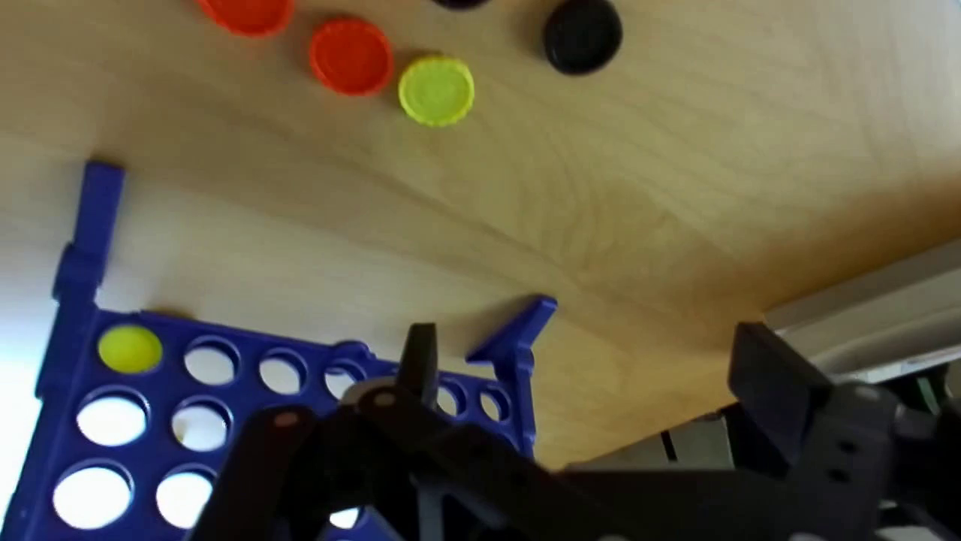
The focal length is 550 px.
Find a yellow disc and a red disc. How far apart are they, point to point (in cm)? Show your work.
Yellow disc: pixel (435, 91), depth ≈ 23.2 cm
Red disc: pixel (351, 57), depth ≈ 21.5 cm
Difference across the image ≈ 3.2 cm
Depth difference = 23.2 - 21.5 = 1.7 cm
Distance = √(difference across the image² + depth difference²) = √(3.2² + 1.7²) = 3.6 cm
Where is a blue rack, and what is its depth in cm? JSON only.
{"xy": [78, 378], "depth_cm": 24.2}
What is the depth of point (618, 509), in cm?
8.7
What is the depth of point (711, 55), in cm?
23.8
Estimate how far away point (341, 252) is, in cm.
32.1
